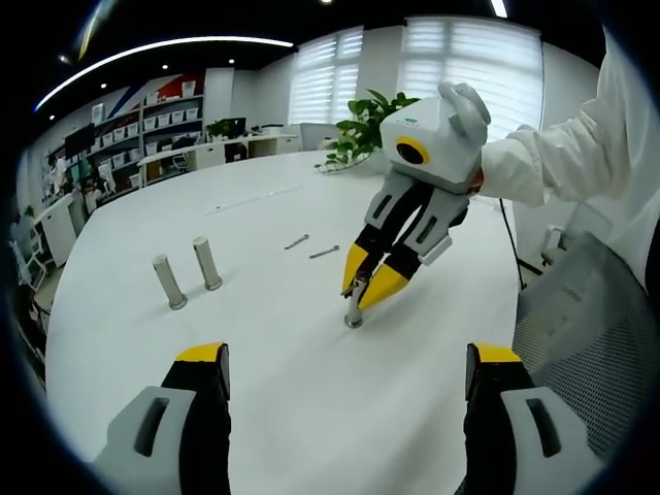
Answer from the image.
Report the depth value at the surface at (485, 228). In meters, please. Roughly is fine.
Looks like 0.49 m.
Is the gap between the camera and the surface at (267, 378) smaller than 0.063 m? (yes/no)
No
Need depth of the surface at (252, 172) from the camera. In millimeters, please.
It's about 732 mm away.
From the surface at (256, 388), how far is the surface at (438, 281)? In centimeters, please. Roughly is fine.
~26 cm
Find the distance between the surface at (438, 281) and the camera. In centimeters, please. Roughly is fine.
It's roughly 29 cm from the lens.
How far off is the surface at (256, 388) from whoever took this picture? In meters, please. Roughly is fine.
I'd estimate 0.15 m.
